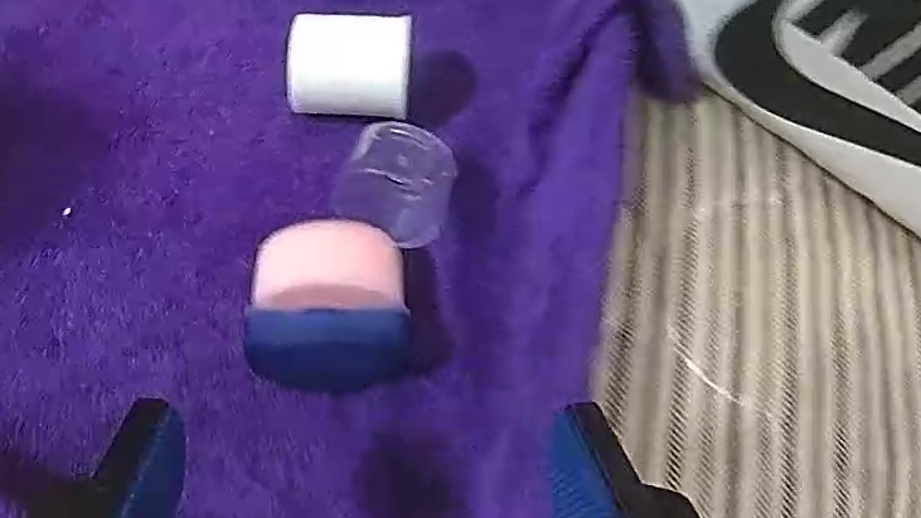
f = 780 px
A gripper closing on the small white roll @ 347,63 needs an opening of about 3.3 centimeters.
